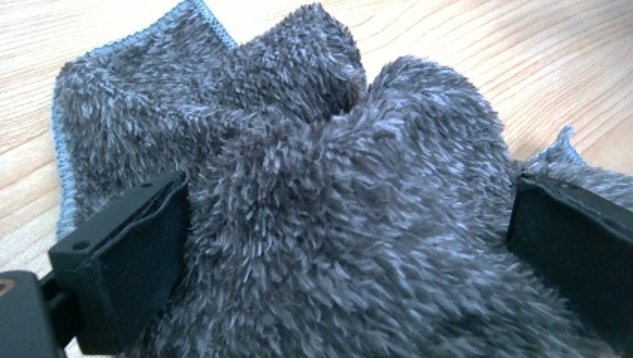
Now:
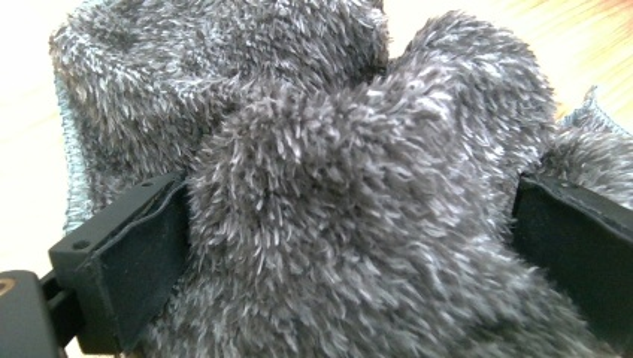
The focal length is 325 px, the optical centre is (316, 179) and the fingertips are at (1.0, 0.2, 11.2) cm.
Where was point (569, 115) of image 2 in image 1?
[543, 153]
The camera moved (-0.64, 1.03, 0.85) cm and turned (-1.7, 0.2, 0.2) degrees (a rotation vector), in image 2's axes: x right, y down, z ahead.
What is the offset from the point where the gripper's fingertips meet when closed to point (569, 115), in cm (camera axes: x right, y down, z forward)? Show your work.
In image 1: (543, 153)
Lens distortion: small
Corrected for the turn = (543, 153) rotated by (1.7, -0.2, -0.2) degrees = (542, 143)
Shift in y = 143 - 115 = 28 px
Pixels from centre = 143 - 179 = -36 px
Depth = (focal length · move down - pixels from centre · move ahead) / shift = (325 · 1.03 - (-36) · 0.85) / 28 = (334.75 - (-30.6)) / 28 = 365.35 / 28 = 13.0 cm
Right of the camera = (x - centre x) · depth / focal length = (569 - 316) · 13.0 / 325 = 10.1 cm
Down from the camera = (y - centre y) · depth / focal length = (115 - 179) · 13.0 / 325 = -2.6 cm
From the fingertips = (right, down, depth) - fingertips = (10.1, -2.6, 13.0) - (1.0, 0.2, 11.2) = (9.1, -2.8, 1.8) cm
Between the fingers? no
